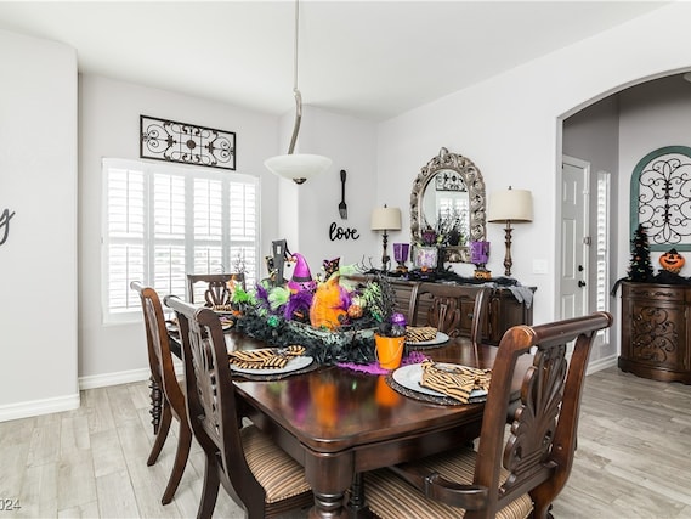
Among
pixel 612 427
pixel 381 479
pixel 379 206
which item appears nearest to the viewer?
pixel 381 479

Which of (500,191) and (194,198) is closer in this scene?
(500,191)

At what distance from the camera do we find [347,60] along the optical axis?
342cm

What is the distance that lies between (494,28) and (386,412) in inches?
115

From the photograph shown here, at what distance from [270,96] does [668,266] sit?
4.29 m

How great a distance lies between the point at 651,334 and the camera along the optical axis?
3944 mm

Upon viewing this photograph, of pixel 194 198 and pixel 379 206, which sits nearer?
pixel 194 198

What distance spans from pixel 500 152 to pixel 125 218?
352 cm

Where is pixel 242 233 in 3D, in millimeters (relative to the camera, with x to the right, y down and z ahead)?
(-1145, -282, 4544)

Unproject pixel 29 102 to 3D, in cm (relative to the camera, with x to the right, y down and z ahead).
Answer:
(-236, -117, 304)

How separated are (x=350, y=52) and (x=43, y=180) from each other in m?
2.57

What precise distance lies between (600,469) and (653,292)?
2350 mm

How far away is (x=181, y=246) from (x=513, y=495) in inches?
149

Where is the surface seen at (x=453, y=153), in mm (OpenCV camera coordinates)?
(1081, -1057, 4132)

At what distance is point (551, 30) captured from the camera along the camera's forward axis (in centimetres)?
301

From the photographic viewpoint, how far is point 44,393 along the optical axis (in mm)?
3108

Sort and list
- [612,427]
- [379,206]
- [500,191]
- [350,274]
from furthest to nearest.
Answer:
[379,206] → [500,191] → [612,427] → [350,274]

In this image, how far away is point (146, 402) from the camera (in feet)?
10.8

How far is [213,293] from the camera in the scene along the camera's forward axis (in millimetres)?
3154

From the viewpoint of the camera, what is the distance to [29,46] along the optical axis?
3.04m

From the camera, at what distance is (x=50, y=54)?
3116 millimetres

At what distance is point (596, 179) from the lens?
433 cm

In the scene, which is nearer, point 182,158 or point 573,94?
point 573,94
